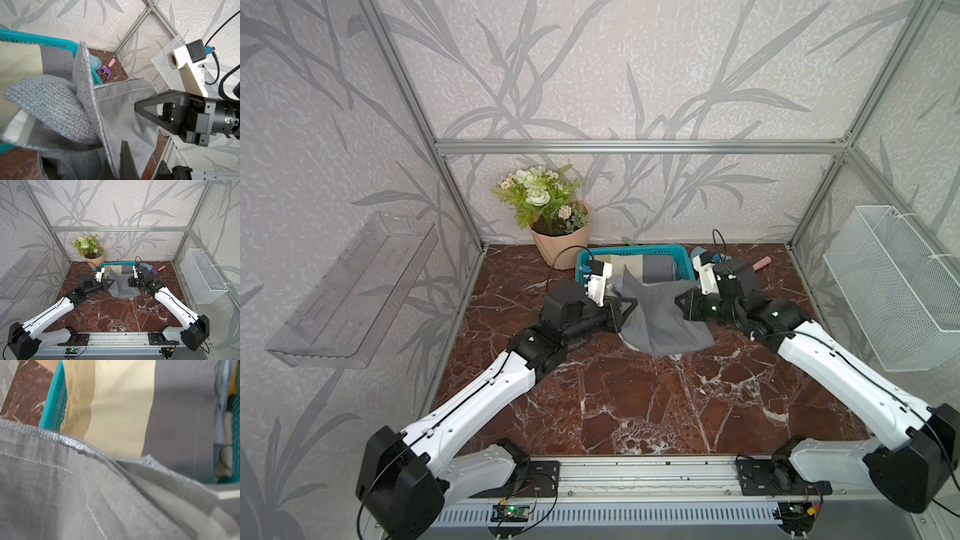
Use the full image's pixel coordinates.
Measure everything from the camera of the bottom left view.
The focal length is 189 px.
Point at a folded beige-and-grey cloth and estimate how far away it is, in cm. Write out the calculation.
Pixel: (130, 397)
Opposite edges: (65, 381), (225, 407)
Span in the image = √((225 - 65)² + (407 - 381)²) = 162 px
Real span ≈ 27.2 cm
Distance from the camera = focal length · real span / span in the image = 189 · 27.2 / 162 = 31.7 cm
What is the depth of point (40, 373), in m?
0.620
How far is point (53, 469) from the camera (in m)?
0.134
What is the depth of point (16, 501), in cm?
14.2
